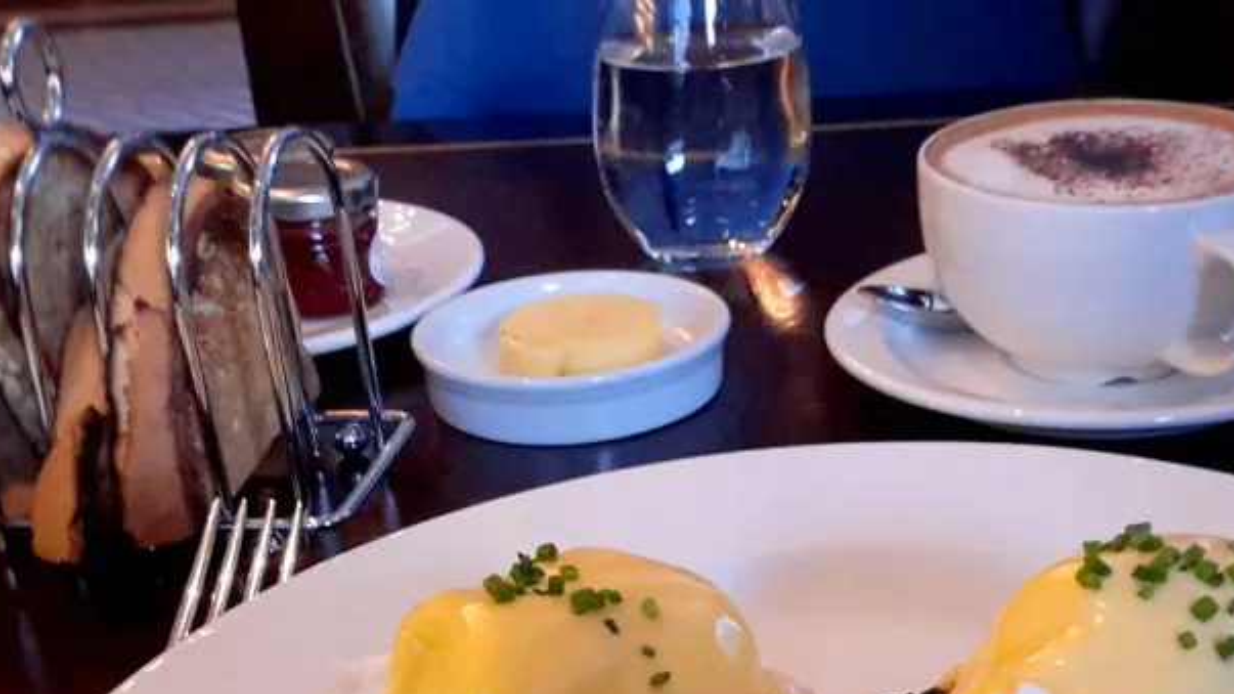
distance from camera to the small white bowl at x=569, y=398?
Close to 588 millimeters.
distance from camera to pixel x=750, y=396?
Close to 621 millimeters.
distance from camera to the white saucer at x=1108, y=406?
Close to 580 millimeters.
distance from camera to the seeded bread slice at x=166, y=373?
Close to 530 millimeters.
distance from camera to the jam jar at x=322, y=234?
Close to 649 millimeters.
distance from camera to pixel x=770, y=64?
Close to 692 millimeters.
